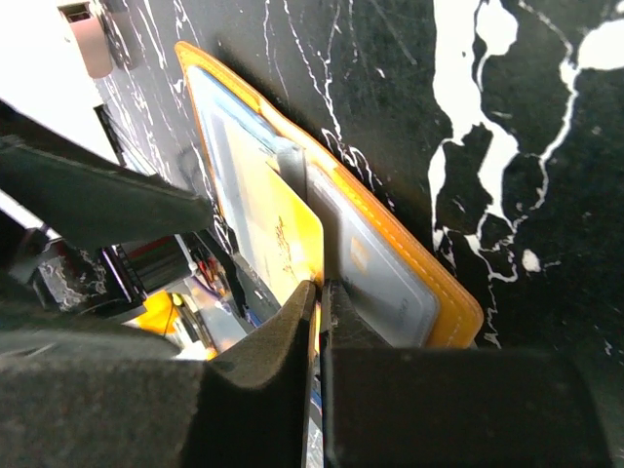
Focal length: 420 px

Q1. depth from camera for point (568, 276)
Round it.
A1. It's roughly 3 inches from the lens.

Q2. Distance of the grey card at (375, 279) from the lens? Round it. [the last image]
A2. The camera is 5 inches from the grey card at (375, 279).

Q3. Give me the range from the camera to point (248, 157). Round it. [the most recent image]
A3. Depth: 6 inches.

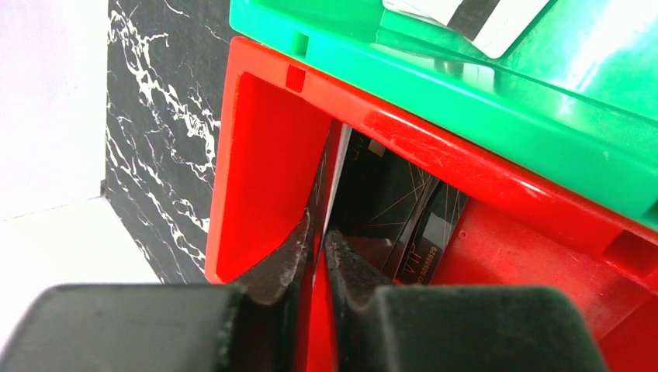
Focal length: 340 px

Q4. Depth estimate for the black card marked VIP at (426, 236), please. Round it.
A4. 6 inches or so.

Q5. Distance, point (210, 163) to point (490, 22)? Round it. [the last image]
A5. Around 9 inches.

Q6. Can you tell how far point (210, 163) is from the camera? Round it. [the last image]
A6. The camera is 11 inches from point (210, 163).

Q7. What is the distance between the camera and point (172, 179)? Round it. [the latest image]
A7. It's about 14 inches away.

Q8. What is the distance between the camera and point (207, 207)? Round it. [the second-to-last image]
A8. 7 inches or so.

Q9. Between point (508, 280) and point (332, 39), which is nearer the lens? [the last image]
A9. Point (332, 39) is closer to the camera.

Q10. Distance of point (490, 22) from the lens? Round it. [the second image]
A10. 5 inches from the camera.

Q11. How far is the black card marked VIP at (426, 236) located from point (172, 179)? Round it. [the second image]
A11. roughly 11 inches

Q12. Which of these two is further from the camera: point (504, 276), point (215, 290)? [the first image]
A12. Point (215, 290) is further away.

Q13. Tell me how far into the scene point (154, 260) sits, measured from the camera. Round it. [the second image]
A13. Depth: 17 inches.

